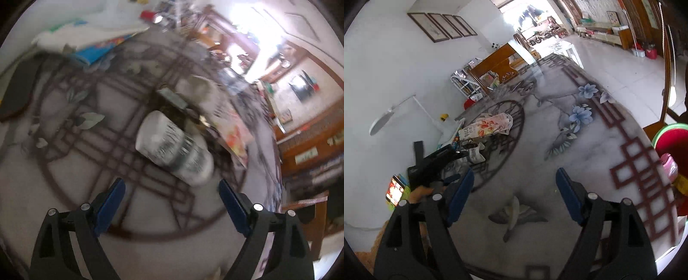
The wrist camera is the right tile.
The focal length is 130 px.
The depth of the crumpled flowered wrappers located at (488, 125) is 384 mm.
The estimate for the length of the crumpled flowered wrappers located at (488, 125) is 163 mm.
